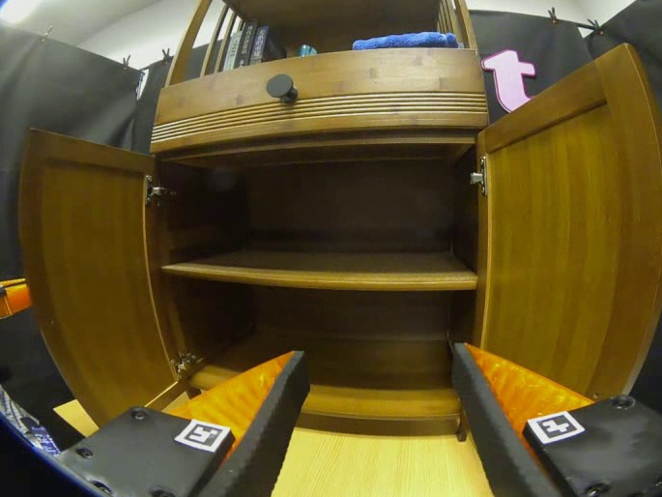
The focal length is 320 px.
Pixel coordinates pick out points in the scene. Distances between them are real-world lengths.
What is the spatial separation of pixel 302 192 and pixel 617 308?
799mm

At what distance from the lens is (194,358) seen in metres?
0.626

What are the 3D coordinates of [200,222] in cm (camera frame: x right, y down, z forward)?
(-30.8, -6.1, 67.9)

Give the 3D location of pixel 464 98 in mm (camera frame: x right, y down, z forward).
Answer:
(178, -232, 348)

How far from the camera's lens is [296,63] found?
408mm

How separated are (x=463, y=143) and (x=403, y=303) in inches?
21.46

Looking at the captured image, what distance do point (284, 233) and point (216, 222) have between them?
20.4 cm

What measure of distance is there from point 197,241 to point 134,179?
0.770ft

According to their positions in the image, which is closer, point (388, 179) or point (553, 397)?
point (553, 397)

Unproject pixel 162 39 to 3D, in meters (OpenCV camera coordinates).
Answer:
(-0.991, -1.235, 1.127)

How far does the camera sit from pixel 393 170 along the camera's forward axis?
2.549ft

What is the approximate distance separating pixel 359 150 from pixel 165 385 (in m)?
0.649

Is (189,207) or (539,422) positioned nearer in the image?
(539,422)

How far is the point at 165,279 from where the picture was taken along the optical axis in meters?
0.568

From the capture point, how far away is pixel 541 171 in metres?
0.217

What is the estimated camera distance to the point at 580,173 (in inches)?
6.22

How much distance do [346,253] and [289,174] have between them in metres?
0.327

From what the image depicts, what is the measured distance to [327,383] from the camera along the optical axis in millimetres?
620

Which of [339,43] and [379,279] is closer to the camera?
[379,279]

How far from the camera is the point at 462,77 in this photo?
34.6cm

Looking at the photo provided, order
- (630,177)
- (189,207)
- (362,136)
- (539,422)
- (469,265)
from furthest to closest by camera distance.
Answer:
(189,207)
(469,265)
(362,136)
(630,177)
(539,422)

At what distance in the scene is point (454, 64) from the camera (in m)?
0.347

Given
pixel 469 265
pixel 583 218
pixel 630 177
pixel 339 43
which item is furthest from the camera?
pixel 339 43
